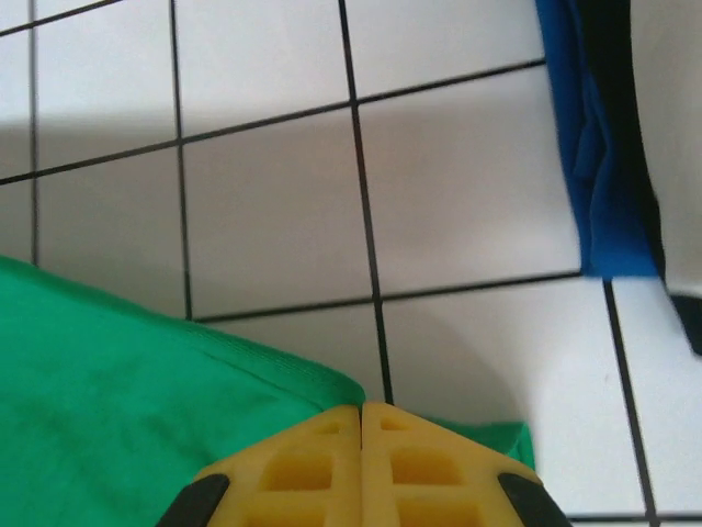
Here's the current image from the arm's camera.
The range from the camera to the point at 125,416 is 22.7 cm.
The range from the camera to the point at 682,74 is 11.2 cm.
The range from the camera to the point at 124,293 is 23.6 cm.
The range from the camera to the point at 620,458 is 17.6 cm.
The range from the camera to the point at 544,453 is 18.2 cm.
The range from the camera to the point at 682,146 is 11.2 cm.
